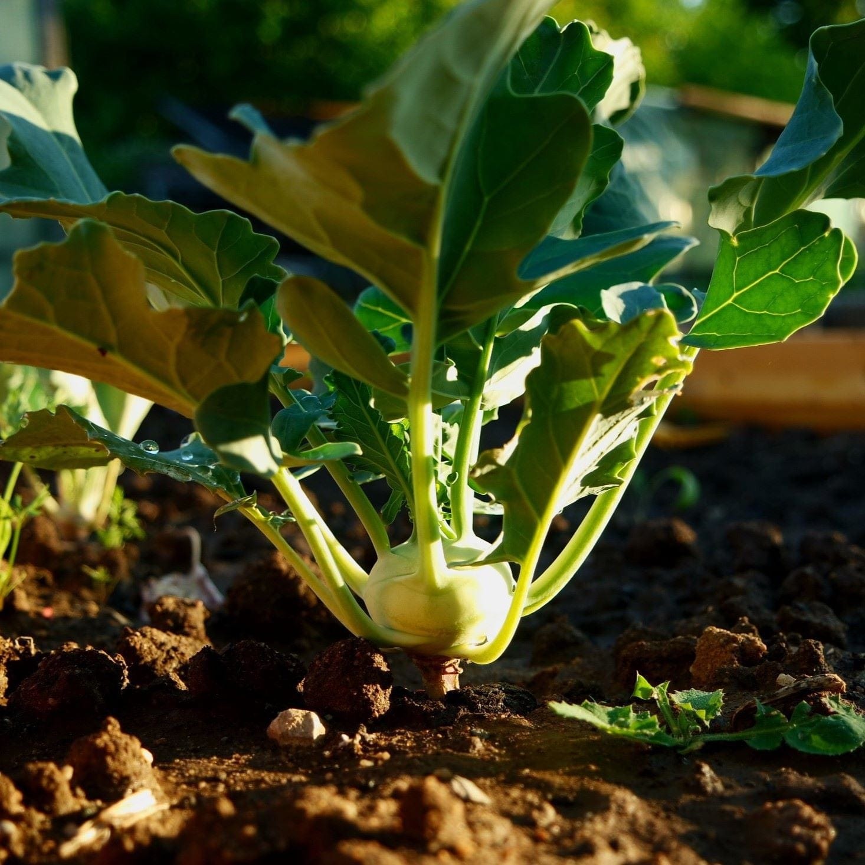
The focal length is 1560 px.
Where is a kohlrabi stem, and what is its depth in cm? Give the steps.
Position in the image: (424, 446)
Endpoints: (432, 288), (432, 584)
Size in pixels = 584 - 288 = 296 px
Real size ≈ 11.2 cm
Distance = focal length · real size / size in pixels = 1560 · 11.2 / 296 = 59.0 cm
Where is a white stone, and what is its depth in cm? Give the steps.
Position in the image: (296, 727)
Endpoints: (267, 729), (324, 726)
Size in pixels = √((324 - 267)² + (729 - 726)²) = 57 px
Real size ≈ 2.2 cm
Distance = focal length · real size / size in pixels = 1560 · 2.2 / 57 = 60.2 cm
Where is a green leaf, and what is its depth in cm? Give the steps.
Position in the image: (506, 200)
Endpoints: (444, 337), (550, 94)
Size in pixels = √((550 - 444)² + (337 - 94)²) = 265 px
Real size ≈ 9.5 cm
Distance = focal length · real size / size in pixels = 1560 · 9.5 / 265 = 55.9 cm
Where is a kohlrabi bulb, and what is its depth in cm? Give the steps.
Position in the image: (443, 597)
Endpoints: (363, 593), (510, 597)
Size in pixels = √((510 - 363)² + (597 - 593)²) = 147 px
Real size ≈ 5.8 cm
Distance = focal length · real size / size in pixels = 1560 · 5.8 / 147 = 61.6 cm
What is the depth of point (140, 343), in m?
0.574
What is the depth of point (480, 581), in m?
0.619
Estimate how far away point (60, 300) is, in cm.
55.7
